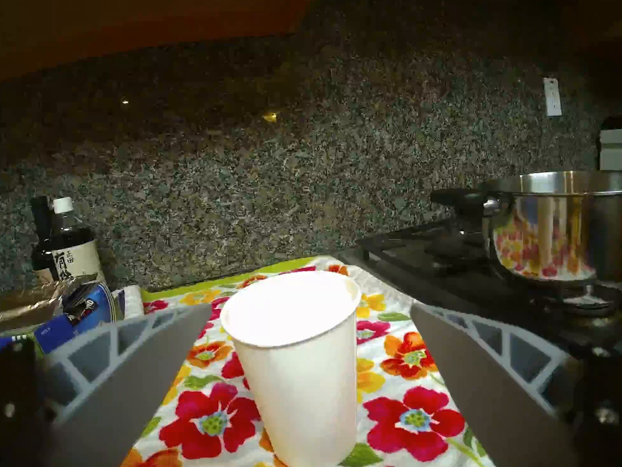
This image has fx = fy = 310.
### how wide would u say the white paper cup seen at 289,325 is
Reply in plain English.
A gripper closing on the white paper cup seen at 289,325 needs an opening of about 63 mm.

### What is the direct line distance between the white paper cup seen at 289,325 and the steel pot seen at 561,229? Reply in plain English.
The segment joining the white paper cup seen at 289,325 and the steel pot seen at 561,229 has a length of 237 mm.

### What's the z-distance of the steel pot seen at 561,229 from the camera? Reply in plain English.
The steel pot seen at 561,229 appears at a camera distance of 234 mm.

### So how far away from us is the white paper cup seen at 289,325 in this picture? Reply in plain English.
The distance between the lens and the white paper cup seen at 289,325 is 211 mm.

### Report the longest visible dimension of the white paper cup seen at 289,325. Reply in plain English.
Tip to tip, the white paper cup seen at 289,325 measures about 122 mm.

